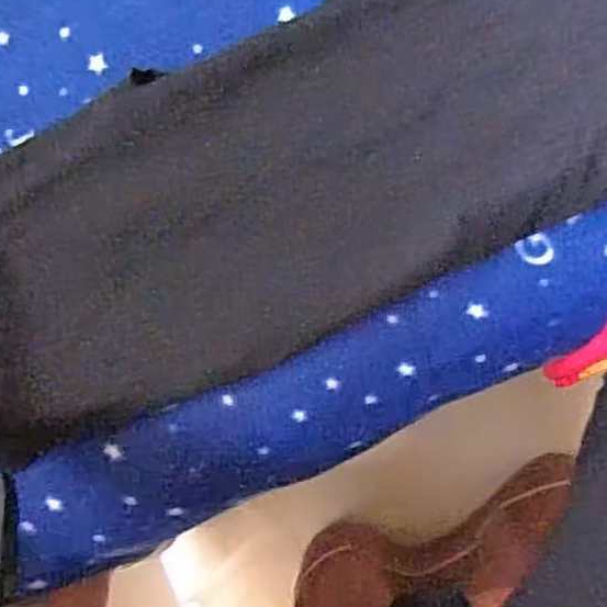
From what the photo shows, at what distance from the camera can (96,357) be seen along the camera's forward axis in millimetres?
498

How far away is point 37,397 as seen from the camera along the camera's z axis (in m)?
0.490

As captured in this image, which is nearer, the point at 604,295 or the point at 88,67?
the point at 604,295

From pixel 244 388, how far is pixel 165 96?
207 mm

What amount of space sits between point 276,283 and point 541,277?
0.178 metres

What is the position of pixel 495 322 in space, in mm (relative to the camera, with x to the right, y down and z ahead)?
(131, 13, 493)

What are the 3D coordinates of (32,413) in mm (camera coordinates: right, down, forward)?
(-186, 76, 490)

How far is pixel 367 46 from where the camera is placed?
1.617 ft

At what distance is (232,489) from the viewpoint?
52.4 centimetres

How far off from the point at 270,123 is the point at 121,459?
25.6 centimetres

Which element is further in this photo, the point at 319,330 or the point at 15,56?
the point at 15,56

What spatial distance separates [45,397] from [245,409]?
0.137 meters

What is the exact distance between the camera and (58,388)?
49.4 cm

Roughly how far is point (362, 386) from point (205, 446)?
118 mm

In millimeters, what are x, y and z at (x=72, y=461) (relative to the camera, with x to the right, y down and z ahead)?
(-162, 112, 502)

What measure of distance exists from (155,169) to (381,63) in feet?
0.551

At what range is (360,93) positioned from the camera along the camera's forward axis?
0.488 meters

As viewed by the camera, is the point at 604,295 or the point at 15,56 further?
the point at 15,56

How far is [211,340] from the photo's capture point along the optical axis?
0.496 meters

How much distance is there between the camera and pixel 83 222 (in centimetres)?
49.6

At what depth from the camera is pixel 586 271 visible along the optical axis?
0.481m
